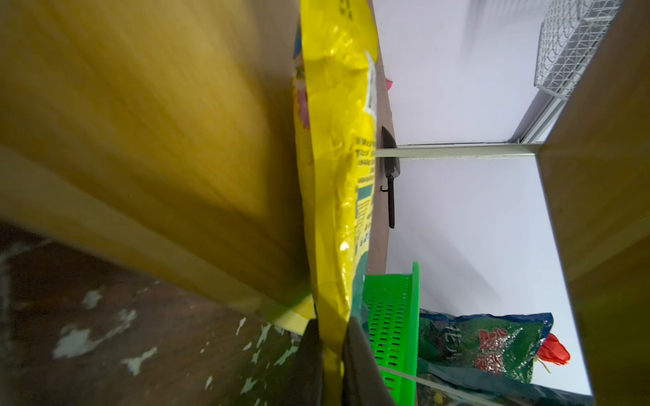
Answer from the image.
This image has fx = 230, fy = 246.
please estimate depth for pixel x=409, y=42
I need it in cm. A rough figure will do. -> 50 centimeters.
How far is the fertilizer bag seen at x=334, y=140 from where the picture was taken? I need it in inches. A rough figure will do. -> 3 inches.
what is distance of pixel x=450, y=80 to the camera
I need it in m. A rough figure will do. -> 0.57 meters.
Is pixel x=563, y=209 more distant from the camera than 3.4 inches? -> Yes.
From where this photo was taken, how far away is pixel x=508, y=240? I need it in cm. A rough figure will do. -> 70 centimeters.
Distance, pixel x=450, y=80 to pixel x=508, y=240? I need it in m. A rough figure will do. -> 0.48 meters.
